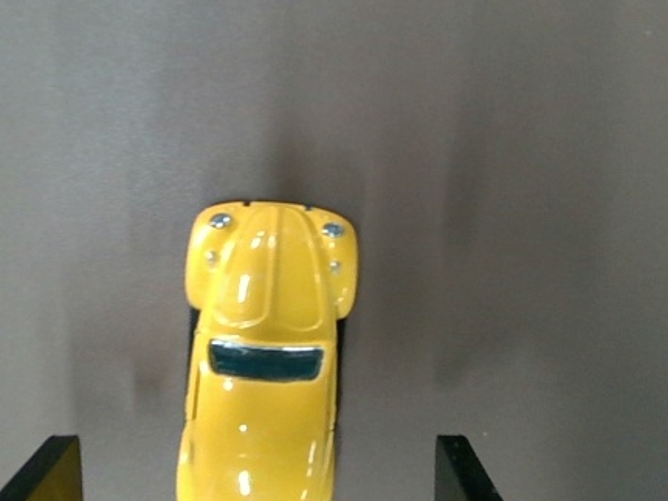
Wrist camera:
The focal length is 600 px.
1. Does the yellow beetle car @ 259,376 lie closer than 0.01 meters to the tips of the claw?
No
